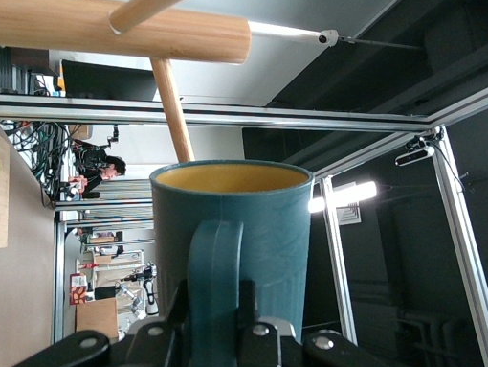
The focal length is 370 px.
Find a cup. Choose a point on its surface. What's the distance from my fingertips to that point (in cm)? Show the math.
Where the fingertips would meet: pixel (216, 300), depth ≈ 16.4 cm
Cup: pixel (232, 218), depth ≈ 14.8 cm
Ahead = object depth − fingertip depth = 14.8 − 16.4 = -1.6 cm
Right of the fingertips ≈ 0.8 cm
Down from the fingertips ≈ -3.9 cm
Total distance = √(ahead² + right² + down²) = √((-1.6)² + 0.8² + (-3.9)²) = 4.3 cm
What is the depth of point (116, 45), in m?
0.161
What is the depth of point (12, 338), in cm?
95.9
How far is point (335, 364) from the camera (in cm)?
9.9
